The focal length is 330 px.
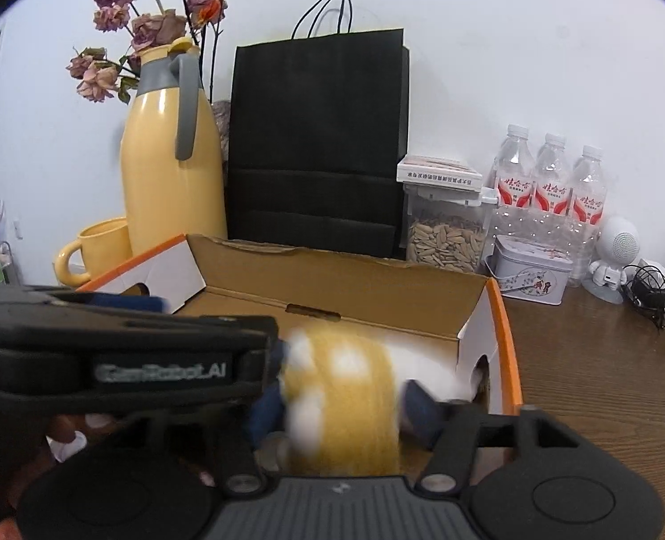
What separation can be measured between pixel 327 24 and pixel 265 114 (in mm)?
206

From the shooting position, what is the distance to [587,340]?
0.966ft

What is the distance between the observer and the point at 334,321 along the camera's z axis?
12.67 inches

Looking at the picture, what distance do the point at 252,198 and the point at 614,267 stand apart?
58.1cm

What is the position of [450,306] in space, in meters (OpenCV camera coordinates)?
(0.106, 0.031, 0.283)

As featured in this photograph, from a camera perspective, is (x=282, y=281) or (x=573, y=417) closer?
(x=573, y=417)

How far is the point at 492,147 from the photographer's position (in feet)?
1.47

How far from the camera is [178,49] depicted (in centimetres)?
30.0

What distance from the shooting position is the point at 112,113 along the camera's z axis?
626 millimetres

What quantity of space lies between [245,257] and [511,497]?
0.33 m

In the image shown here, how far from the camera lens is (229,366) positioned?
0.09 meters

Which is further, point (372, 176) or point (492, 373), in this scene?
point (372, 176)

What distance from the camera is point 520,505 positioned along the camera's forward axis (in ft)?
0.13

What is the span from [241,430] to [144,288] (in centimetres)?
27.4

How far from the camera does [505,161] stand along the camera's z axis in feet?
1.39

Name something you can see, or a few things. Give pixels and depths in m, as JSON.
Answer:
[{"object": "yellow thermos", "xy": [168, 173], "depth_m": 0.341}, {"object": "black paper bag", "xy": [317, 141], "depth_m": 0.421}]

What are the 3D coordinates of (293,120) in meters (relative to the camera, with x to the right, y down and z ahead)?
(-0.054, -0.207, 0.422)

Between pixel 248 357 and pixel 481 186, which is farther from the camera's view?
pixel 481 186
